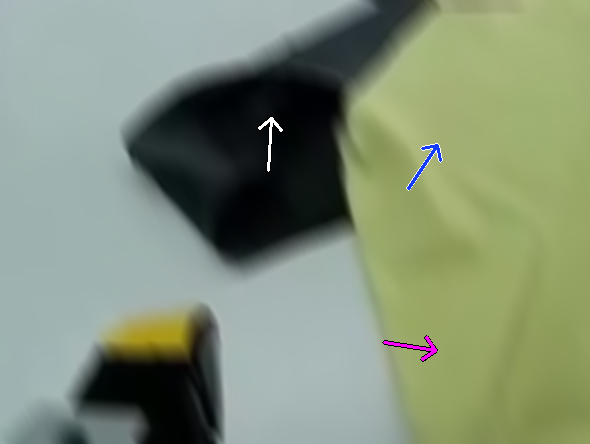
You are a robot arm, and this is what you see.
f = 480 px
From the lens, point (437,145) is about 0.269 m away.
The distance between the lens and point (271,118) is 0.301 m.
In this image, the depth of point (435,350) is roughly 0.199 m.
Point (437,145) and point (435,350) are 0.128 m apart.
